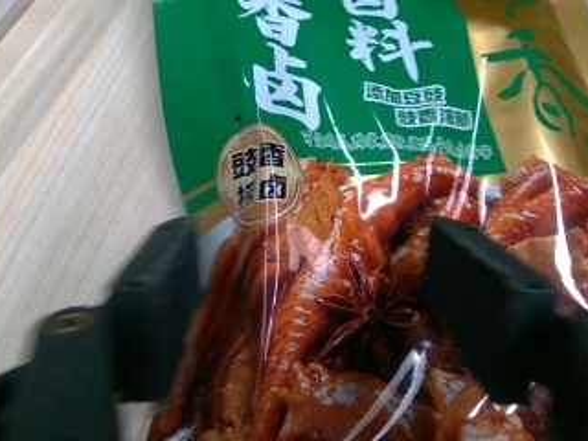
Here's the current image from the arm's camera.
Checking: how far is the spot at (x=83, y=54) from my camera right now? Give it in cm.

13.1 cm.

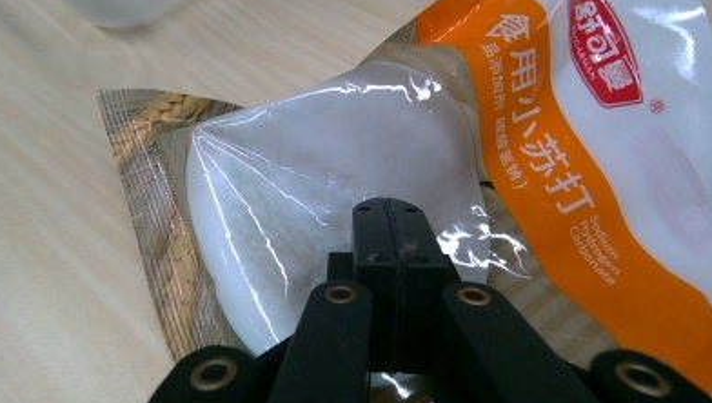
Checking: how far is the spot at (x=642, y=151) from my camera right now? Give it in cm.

15.1 cm.

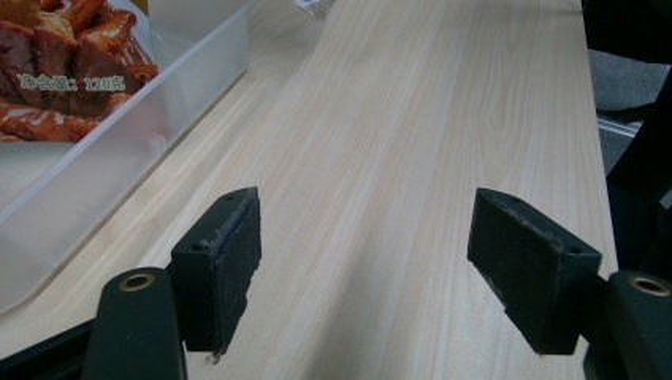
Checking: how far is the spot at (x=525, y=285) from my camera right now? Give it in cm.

7.9 cm.

